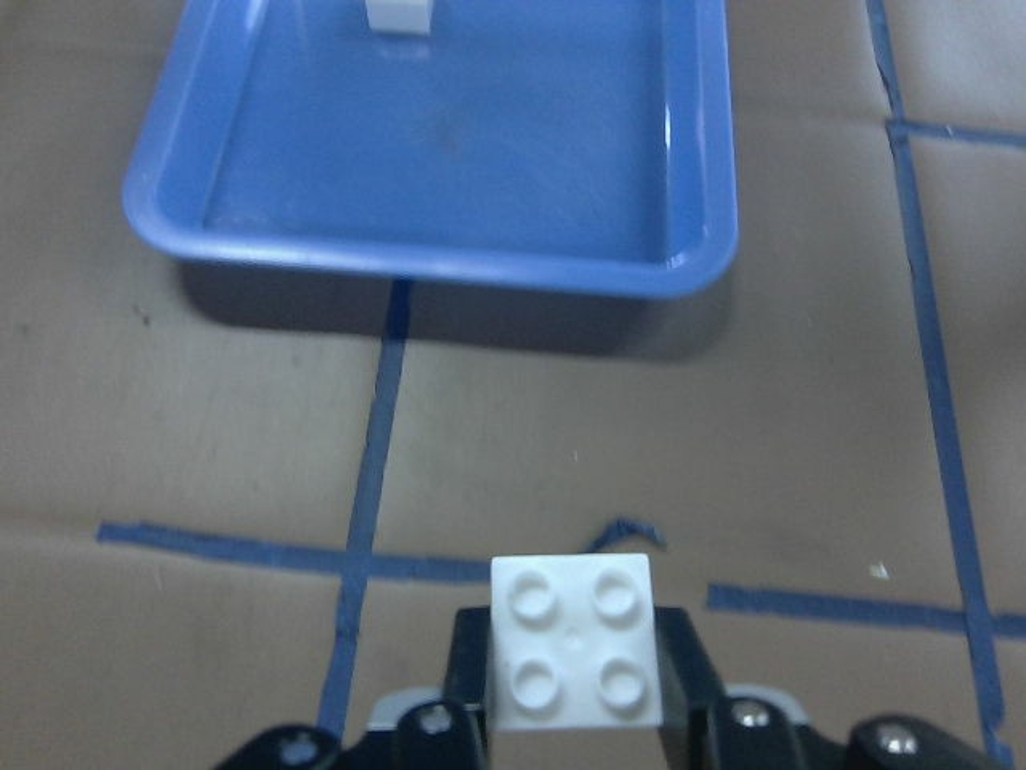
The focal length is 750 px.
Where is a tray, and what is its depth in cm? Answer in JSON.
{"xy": [433, 255], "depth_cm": 30.8}
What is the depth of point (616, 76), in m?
0.40
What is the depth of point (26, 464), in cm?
30.2
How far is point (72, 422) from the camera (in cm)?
31.0
